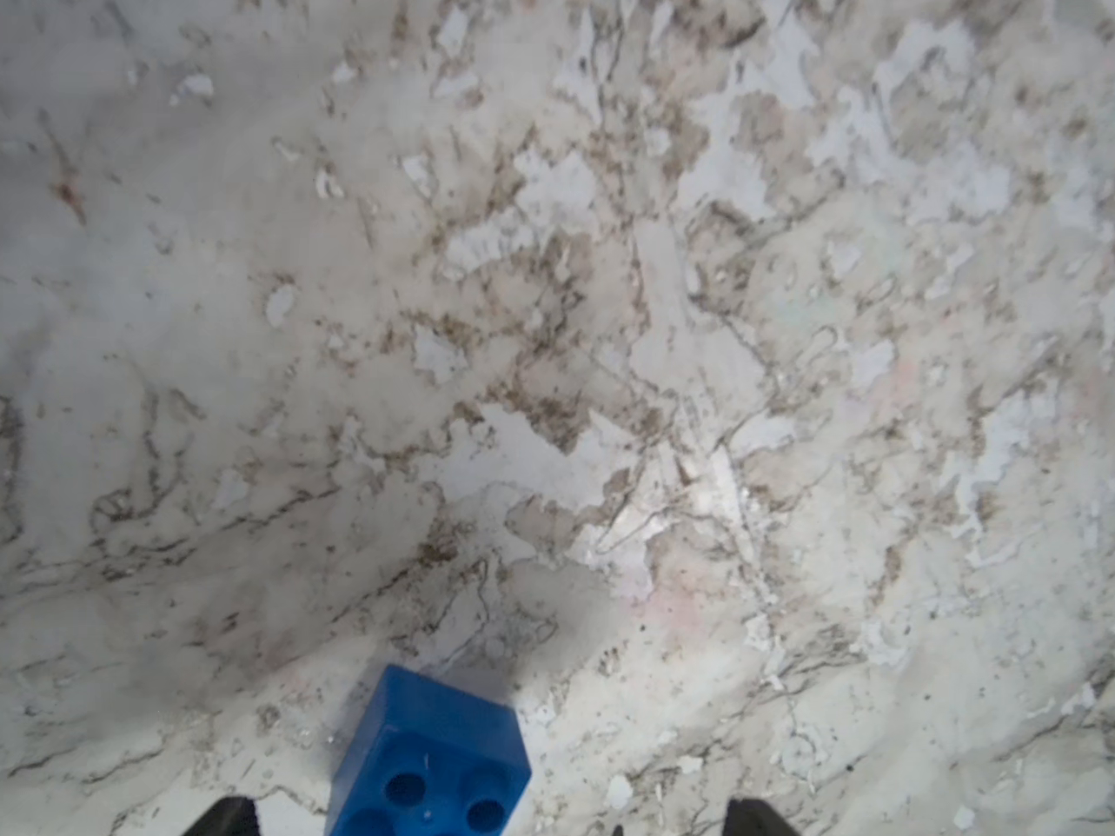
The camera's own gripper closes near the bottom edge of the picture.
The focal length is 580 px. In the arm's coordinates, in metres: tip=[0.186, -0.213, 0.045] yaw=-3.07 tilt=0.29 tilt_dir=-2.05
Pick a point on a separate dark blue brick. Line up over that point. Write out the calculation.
Separate dark blue brick: at (433, 776)
Going straight down, the gripper lands at: (471, 761)
Offset right in the image ~ -0.007 m
Offset up in the image ~ -0.001 m
Image right, in the arm's axes = (cos(yaw), sin(yaw)) = (cos(-3.07), sin(-3.07)) = (-0.997, -0.072)
Image up, in the arm's axes = (-sin(yaw), cos(yaw)) = (0.072, -0.997)
Move = offset right * image right + offset up * image up = -0.007 * (-0.997, -0.072) + (-0.001) * (0.072, -0.997) = (0.007, 0.002) m
New position = tip + move = (0.186, -0.213) + (0.007, 0.002) = (0.193, -0.211) m
Distance to move = sqrt(0.007**2 + 0.002**2) = 0.007 m
Lined up before moving (within 0.02 m)? 0.007 < 0.02, so yes
